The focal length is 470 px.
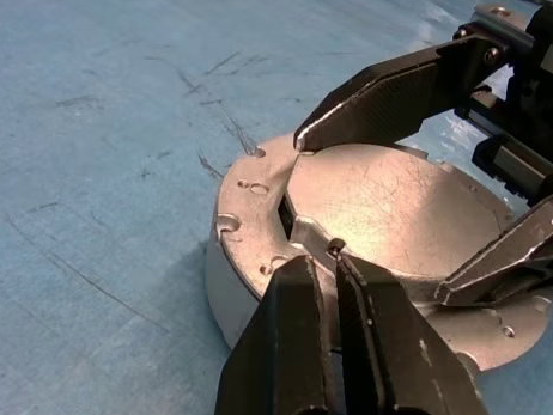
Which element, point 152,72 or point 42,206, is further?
point 152,72

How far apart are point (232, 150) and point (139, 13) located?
138 millimetres

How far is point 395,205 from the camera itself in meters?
0.123

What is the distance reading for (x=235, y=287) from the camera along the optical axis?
0.356 ft

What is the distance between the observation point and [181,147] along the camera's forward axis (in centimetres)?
19.3

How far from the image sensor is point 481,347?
10.0 cm

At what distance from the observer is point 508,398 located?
0.143 m

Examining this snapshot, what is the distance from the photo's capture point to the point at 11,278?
4.94 inches

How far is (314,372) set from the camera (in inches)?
2.45

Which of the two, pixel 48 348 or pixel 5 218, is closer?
pixel 48 348

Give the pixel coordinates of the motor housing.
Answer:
(260, 293)

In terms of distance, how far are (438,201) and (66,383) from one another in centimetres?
10.5

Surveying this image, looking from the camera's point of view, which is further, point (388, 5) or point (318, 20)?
point (388, 5)

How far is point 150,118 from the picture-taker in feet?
0.665

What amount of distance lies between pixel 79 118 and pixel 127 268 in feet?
0.261

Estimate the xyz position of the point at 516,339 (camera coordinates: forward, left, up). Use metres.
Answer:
(0.104, -0.055, -0.030)

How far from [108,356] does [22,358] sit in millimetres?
19

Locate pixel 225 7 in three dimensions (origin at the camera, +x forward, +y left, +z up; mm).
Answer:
(337, 36, 140)
